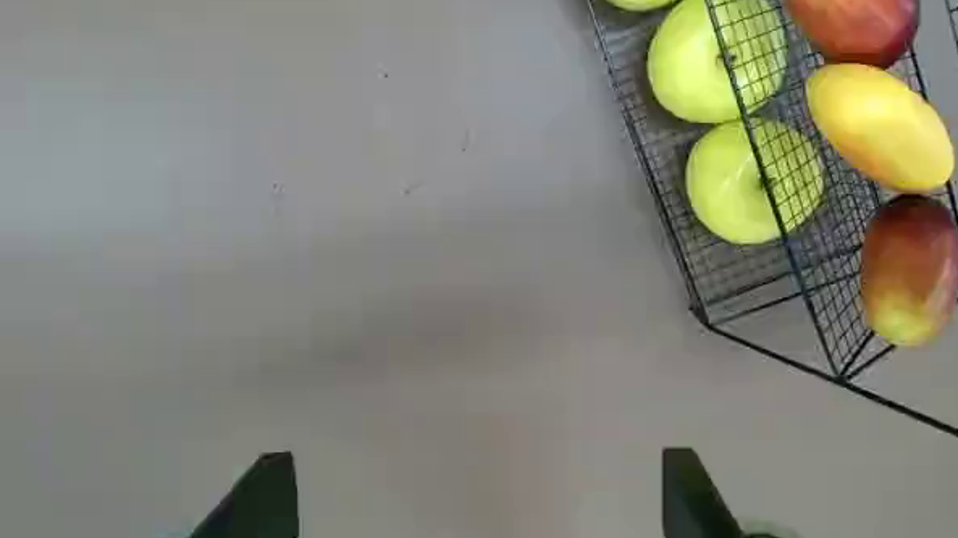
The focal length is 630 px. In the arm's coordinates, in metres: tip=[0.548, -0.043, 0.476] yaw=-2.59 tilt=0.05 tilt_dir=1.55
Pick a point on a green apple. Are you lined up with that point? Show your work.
Green apple: pixel (690, 83)
Where the gripper would land: (524, 218)
Gap right in the image ≈ 0.136 m
Gap up in the image ≈ 0.120 m
Image right, in the arm's axes = (cos(yaw), sin(yaw)) = (cos(-2.59), sin(-2.59)) = (-0.852, -0.524)
Image up, in the arm's axes = (-sin(yaw), cos(yaw)) = (0.524, -0.852)
Move = gap right × image right + gap up × image up = 0.136 × (-0.852, -0.524) + 0.120 × (0.524, -0.852) = (-0.053, -0.174) m
New position = tip + move = (0.548, -0.043) + (-0.053, -0.174) = (0.495, -0.217) m
Distance to move = √((-0.053)² + (-0.174)²) = 0.182 m
Lined up (within 0.02 m)? 0.182 ≥ 0.02, so no
